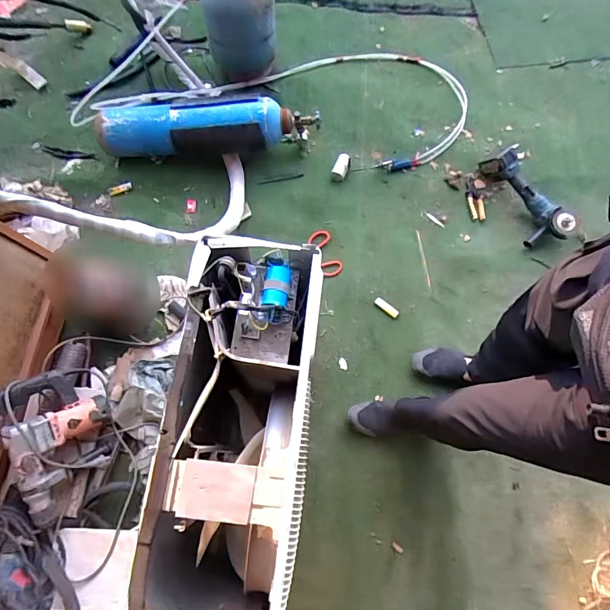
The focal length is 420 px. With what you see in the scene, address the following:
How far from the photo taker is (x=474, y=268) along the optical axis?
143.0cm

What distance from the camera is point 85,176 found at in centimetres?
150.9

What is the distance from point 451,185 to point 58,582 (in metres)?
1.69

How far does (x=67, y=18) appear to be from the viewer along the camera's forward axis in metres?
1.73

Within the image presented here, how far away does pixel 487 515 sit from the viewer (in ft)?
3.91

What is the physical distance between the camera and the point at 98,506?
114.1 cm

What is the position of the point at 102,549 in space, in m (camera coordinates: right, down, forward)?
(-0.552, 0.668, 1.137)

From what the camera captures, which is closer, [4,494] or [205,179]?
[4,494]

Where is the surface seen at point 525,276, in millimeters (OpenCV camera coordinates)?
(751, -96, 1421)

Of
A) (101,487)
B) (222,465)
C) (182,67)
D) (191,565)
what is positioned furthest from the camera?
(182,67)

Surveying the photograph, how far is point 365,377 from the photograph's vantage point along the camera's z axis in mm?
1309

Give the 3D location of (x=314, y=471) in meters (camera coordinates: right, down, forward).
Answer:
(0.028, 0.487, 1.220)

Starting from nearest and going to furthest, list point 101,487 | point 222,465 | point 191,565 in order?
1. point 222,465
2. point 191,565
3. point 101,487

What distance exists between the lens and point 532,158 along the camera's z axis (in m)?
1.53

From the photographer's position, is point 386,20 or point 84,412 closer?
point 84,412

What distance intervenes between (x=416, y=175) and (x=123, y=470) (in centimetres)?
137.5

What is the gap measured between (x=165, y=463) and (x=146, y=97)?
1.29 m

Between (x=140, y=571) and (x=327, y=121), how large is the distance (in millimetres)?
1482

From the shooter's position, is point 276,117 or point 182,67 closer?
point 276,117

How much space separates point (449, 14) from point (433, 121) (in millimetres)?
611

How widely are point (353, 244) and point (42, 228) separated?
104.0 centimetres

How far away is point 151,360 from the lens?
130.9 cm

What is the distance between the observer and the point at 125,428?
3.972 feet
